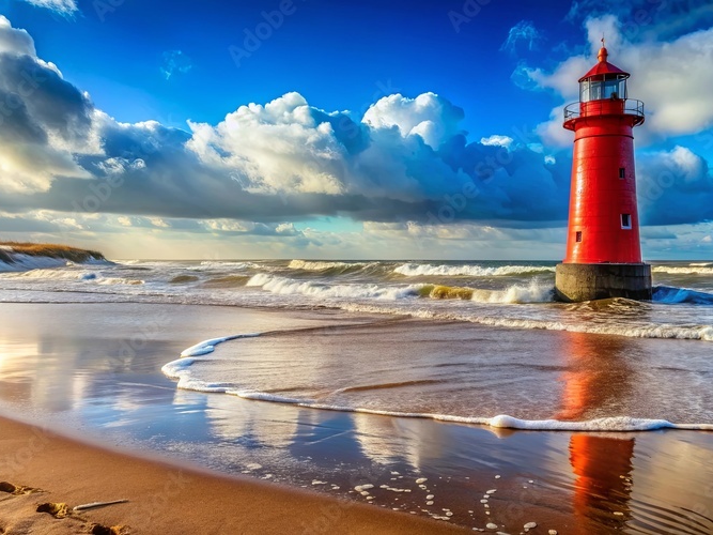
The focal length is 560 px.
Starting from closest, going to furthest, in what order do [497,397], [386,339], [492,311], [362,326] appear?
[497,397], [386,339], [362,326], [492,311]

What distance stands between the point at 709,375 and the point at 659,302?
36.4 ft

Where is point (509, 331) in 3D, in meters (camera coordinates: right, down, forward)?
(3.33, 1.39, 12.00)

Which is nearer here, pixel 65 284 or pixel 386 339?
pixel 386 339

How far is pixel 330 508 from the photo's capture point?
318cm

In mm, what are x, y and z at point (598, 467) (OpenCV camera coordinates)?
(1741, 1438, 3922)

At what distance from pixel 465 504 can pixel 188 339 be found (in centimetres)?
849

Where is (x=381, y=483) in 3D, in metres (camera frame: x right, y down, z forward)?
(0.16, 1.38, 3.58)

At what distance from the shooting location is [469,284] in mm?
29153

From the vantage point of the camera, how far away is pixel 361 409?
5586mm

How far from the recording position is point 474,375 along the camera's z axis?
7.30 metres

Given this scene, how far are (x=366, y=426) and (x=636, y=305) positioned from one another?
13058 mm

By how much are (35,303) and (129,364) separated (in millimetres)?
13114

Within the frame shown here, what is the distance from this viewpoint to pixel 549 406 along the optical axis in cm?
568

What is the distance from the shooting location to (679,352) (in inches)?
354

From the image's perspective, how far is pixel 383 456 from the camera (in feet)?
13.6

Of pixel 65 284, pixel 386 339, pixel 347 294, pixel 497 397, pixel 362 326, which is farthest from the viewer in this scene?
pixel 65 284

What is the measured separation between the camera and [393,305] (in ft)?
59.2

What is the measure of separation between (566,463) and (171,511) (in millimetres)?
2679

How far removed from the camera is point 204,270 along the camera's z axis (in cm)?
5133

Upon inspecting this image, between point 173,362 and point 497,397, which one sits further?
point 173,362

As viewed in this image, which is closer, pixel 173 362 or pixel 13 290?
pixel 173 362

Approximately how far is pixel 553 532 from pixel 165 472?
8.10 ft
